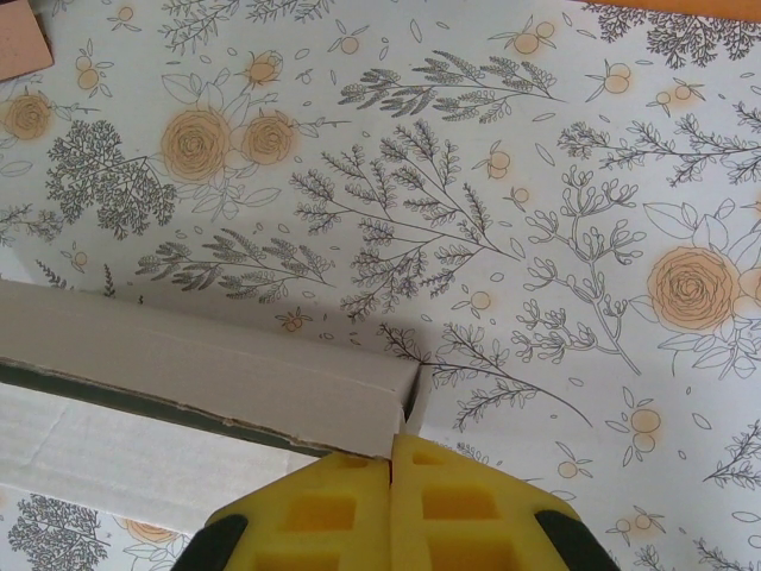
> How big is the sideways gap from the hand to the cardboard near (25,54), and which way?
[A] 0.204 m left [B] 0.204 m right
[A]
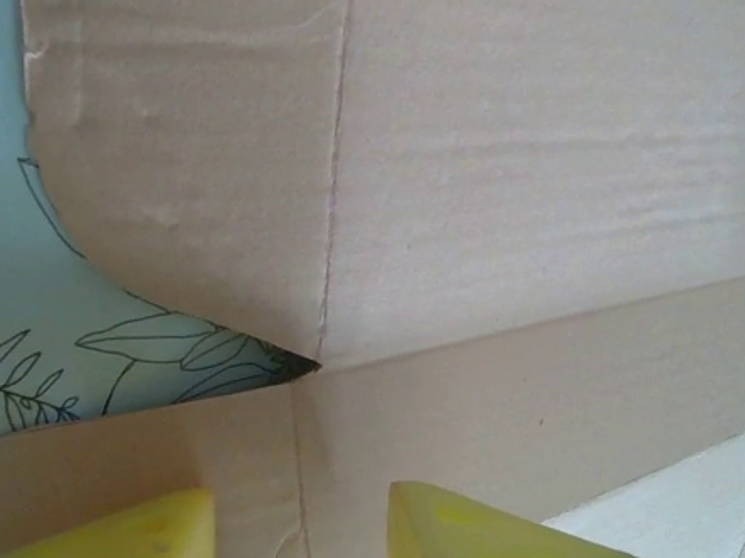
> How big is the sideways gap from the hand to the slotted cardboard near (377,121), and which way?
0.011 m right
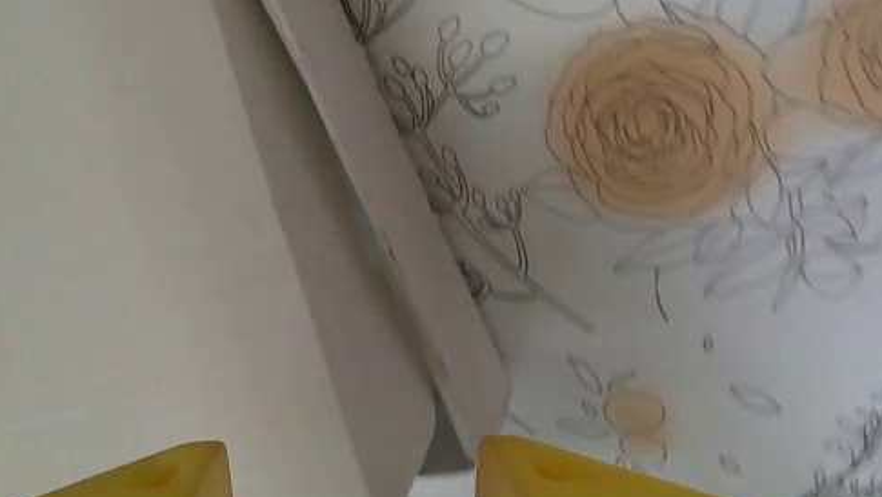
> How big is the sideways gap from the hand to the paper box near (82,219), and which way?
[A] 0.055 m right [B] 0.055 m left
[B]
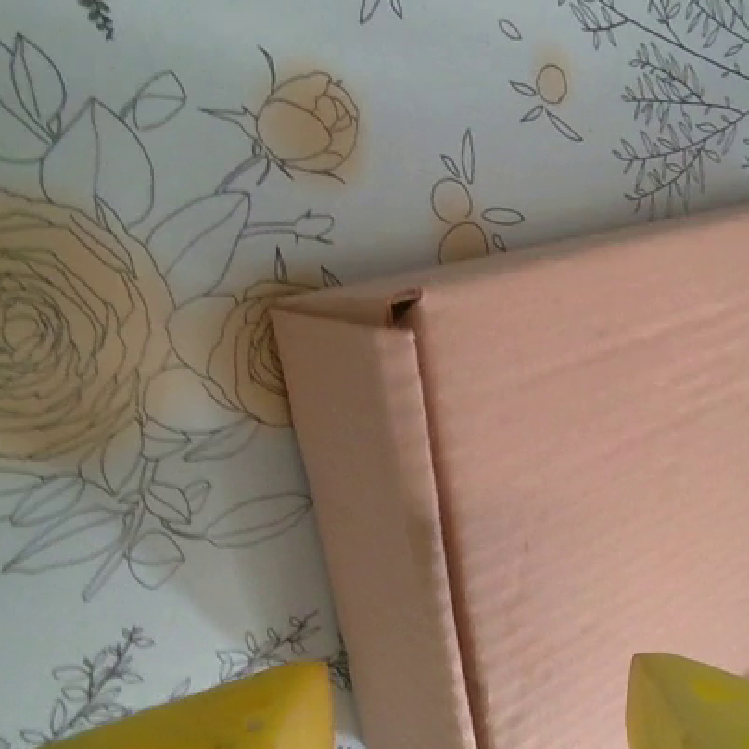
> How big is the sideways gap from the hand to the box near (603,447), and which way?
0.020 m right
